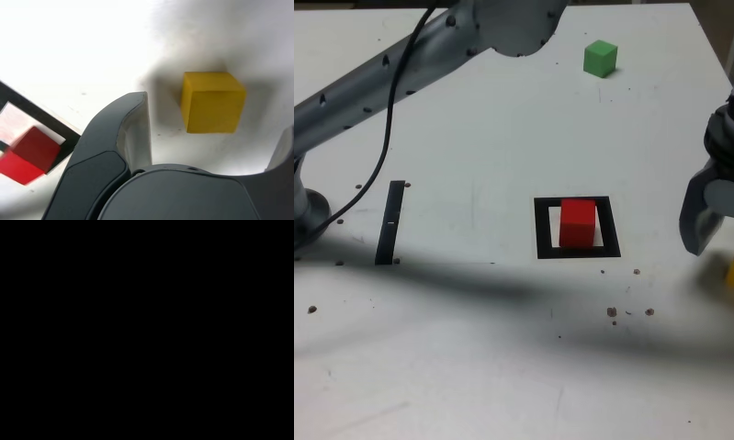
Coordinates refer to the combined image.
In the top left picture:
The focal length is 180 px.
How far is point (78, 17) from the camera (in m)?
0.14
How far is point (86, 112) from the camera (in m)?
0.19
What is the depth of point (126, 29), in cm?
14.5
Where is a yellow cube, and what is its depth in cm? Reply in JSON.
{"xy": [210, 103], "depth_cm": 13.5}
